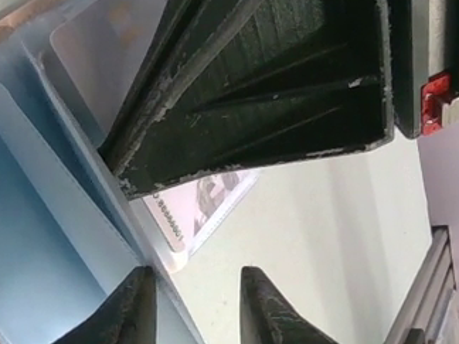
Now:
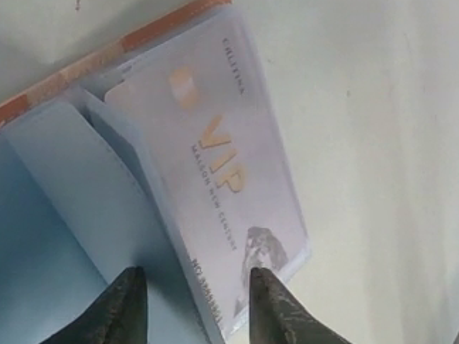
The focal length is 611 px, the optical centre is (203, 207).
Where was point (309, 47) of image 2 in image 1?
hidden
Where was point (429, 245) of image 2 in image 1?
[367, 219]
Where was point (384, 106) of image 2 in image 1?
hidden
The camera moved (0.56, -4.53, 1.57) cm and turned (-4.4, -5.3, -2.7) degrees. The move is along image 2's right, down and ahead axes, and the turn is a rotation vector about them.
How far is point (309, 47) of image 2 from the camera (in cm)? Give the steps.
In image 1: hidden, so can't triangulate
Estimated depth ≈ 27.8 cm
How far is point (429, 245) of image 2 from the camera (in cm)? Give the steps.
In image 1: (367, 219)
Lens distortion: small
Corrected for the turn = (367, 219) rotated by (4.4, 5.3, 2.7) degrees = (430, 181)
Parallax in y = 181 − 245 = -64 px
Pixels from centre = 181 − 207 = -26 px
Depth = (focal length × move down − pixels from centre × move ahead) ÷ parallax = (611 × (-4.53) − (-26) × 1.57) ÷ (-64) = (-2767.83 − (-40.82)) ÷ (-64) = -2727.01 ÷ (-64) = 42.6 cm
